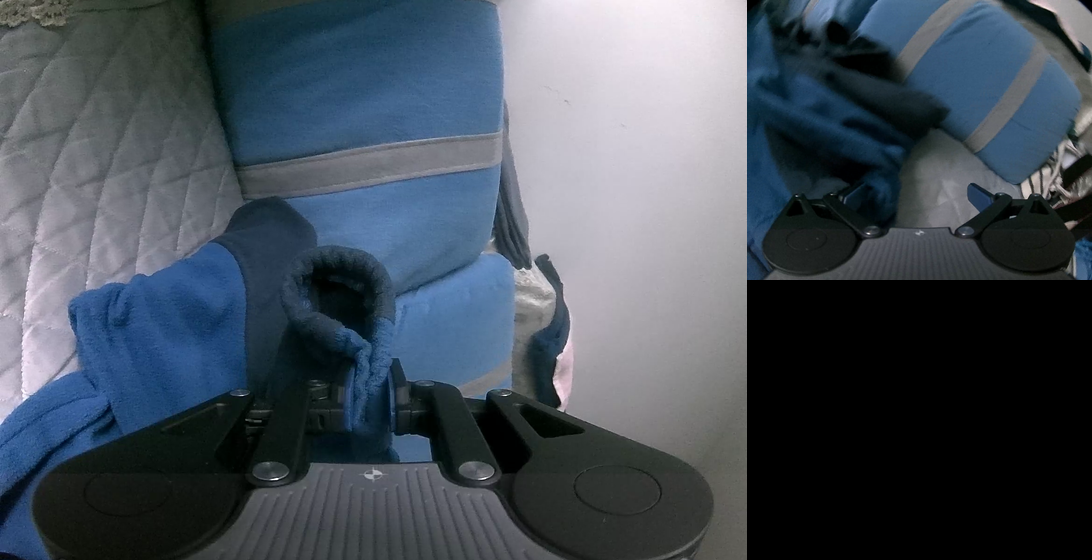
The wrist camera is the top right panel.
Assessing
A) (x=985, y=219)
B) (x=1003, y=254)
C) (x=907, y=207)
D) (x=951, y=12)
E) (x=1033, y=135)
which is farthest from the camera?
(x=1033, y=135)

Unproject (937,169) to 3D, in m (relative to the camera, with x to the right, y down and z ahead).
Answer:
(0.029, 0.038, 0.271)

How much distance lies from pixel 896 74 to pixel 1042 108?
33.6 centimetres

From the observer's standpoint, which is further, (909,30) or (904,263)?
(909,30)

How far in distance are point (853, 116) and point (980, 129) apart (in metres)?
0.252

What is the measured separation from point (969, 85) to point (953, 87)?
31 millimetres

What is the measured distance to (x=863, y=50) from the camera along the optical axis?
0.259 m

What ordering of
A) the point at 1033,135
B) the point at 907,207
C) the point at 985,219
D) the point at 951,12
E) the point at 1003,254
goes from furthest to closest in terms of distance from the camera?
the point at 1033,135, the point at 951,12, the point at 907,207, the point at 985,219, the point at 1003,254

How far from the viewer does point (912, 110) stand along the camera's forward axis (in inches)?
9.10

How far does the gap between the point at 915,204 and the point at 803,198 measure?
0.522 ft

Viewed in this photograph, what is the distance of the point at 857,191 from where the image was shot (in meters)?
0.106

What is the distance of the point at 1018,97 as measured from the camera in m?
0.279

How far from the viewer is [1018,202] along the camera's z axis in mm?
78

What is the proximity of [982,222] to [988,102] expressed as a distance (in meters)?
0.287

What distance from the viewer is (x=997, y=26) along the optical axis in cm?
24.2

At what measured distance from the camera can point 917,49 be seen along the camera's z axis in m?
0.287

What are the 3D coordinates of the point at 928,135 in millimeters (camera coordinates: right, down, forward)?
(16, -23, 319)

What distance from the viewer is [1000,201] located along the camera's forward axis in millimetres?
80

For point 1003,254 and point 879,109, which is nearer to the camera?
point 1003,254

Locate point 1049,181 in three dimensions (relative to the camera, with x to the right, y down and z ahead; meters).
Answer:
(0.306, 0.083, 0.283)

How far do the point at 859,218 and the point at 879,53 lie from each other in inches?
11.21

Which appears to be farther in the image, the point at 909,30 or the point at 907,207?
the point at 909,30

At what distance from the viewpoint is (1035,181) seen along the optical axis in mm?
328
